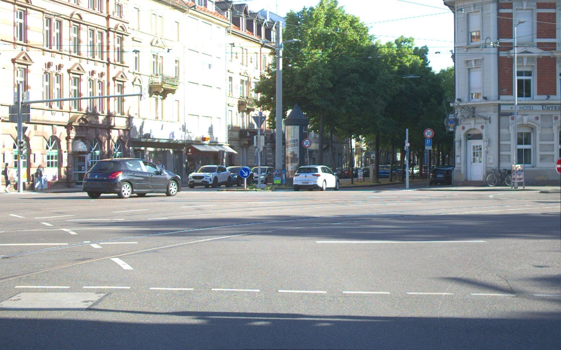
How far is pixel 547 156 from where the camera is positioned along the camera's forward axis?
5745 centimetres

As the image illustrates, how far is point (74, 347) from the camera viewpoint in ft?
25.4

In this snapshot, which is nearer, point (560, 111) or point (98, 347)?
point (98, 347)

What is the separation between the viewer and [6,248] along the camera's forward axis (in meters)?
15.6

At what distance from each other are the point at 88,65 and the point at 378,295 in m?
60.5

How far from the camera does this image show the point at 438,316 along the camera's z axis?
944cm

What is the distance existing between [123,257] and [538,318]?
6764mm

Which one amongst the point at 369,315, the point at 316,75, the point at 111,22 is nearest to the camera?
the point at 369,315

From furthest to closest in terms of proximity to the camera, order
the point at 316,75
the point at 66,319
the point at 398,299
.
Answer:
the point at 316,75, the point at 398,299, the point at 66,319

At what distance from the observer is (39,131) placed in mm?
62593

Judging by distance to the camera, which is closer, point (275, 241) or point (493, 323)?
point (493, 323)

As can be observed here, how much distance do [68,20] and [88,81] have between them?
4699 millimetres

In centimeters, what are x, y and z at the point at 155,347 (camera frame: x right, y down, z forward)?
(-96, 137, 782)

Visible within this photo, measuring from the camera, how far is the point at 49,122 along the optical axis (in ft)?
209

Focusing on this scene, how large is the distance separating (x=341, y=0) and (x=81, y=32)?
1824cm

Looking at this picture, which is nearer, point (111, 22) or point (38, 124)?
point (38, 124)

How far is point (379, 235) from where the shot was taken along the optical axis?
18507 millimetres

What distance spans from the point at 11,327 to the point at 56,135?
58011 mm

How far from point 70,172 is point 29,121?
941cm

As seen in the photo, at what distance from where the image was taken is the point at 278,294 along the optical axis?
10.8 meters

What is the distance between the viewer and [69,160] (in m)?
67.1

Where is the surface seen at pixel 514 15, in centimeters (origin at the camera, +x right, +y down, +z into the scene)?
(1355, -891, 5749)

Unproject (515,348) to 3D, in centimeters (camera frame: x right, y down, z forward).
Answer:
(189, 141, 799)
